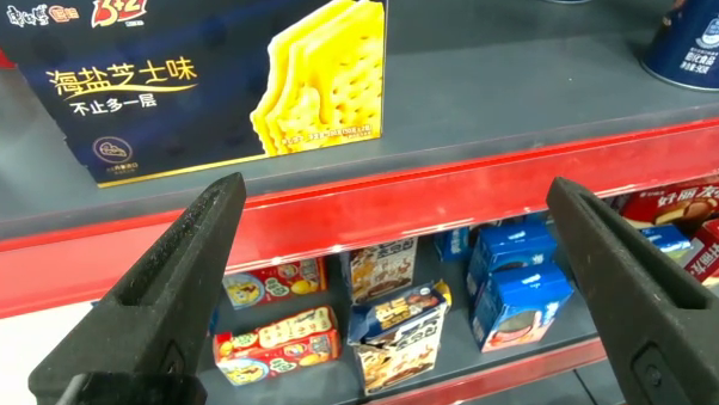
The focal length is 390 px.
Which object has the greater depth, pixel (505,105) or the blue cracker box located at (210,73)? pixel (505,105)
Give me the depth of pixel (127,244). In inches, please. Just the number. 7.7
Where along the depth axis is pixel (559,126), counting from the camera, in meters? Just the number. 0.234
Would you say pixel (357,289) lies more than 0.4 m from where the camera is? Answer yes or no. yes
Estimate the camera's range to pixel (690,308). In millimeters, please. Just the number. 81
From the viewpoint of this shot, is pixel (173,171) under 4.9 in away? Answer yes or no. no
